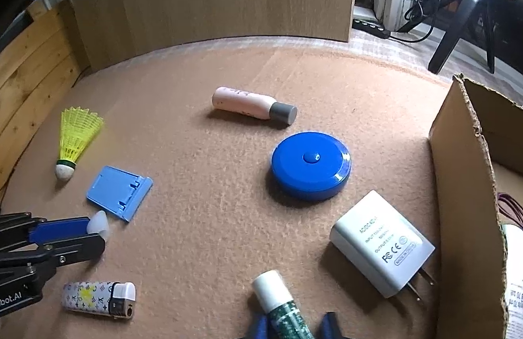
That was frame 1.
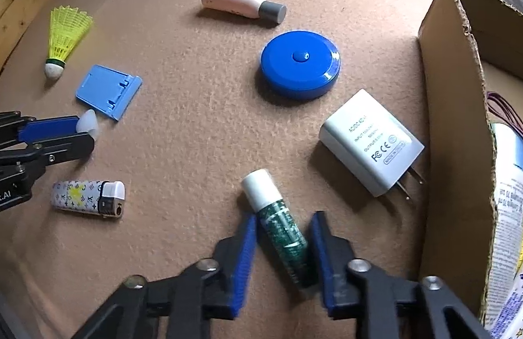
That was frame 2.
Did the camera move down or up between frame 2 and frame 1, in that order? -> up
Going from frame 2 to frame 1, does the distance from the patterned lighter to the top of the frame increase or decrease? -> increase
